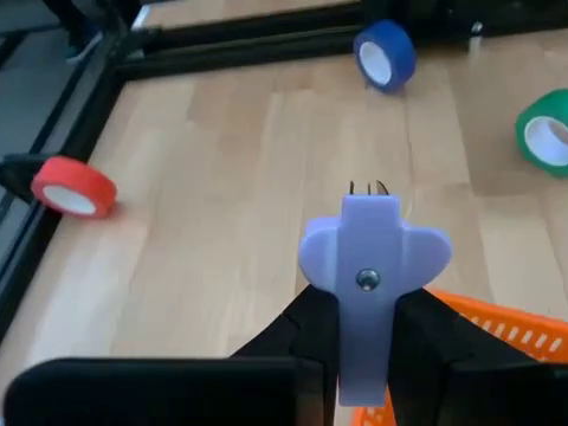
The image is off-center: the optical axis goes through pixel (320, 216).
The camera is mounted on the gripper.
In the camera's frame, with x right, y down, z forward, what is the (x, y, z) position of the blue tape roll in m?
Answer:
(0.058, -0.154, 0.350)
